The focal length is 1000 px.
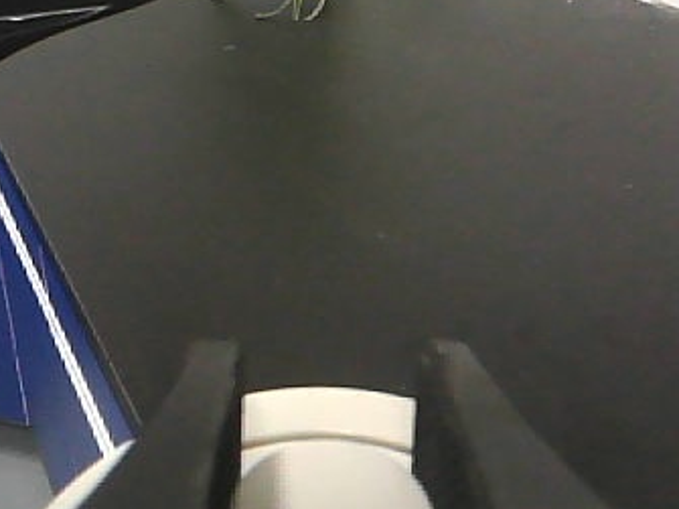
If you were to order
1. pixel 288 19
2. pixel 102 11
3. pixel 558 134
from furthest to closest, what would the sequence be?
pixel 288 19, pixel 558 134, pixel 102 11

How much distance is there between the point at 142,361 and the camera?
56.7cm

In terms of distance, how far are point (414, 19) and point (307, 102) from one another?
0.255 metres

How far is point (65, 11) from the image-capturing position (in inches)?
12.30

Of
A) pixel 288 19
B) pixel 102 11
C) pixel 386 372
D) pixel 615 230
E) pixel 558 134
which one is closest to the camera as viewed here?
pixel 102 11

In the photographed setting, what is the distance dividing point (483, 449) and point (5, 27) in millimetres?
260

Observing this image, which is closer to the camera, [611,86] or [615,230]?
[615,230]

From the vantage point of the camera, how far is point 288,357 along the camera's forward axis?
1.872 ft

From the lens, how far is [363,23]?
3.519 feet

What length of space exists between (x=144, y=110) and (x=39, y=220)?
197 mm

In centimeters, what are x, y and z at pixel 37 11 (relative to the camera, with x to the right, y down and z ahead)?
(-9.5, -7.7, 30.9)

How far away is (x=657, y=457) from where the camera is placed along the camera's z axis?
1.653 ft

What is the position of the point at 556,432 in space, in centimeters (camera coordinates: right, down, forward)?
(11.0, 8.9, 51.8)

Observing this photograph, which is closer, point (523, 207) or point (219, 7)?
point (523, 207)

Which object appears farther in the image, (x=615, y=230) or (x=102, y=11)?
(x=615, y=230)

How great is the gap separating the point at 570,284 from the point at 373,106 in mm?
311

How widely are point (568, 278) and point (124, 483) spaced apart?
575 mm

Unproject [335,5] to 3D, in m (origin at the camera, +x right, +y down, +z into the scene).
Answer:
(-0.003, -0.287, 1.127)

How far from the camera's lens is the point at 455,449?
0.097 m

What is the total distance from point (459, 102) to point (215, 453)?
817 millimetres

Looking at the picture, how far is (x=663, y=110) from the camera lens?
86.7cm

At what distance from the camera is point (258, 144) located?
812 millimetres

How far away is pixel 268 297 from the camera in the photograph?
62.4 cm
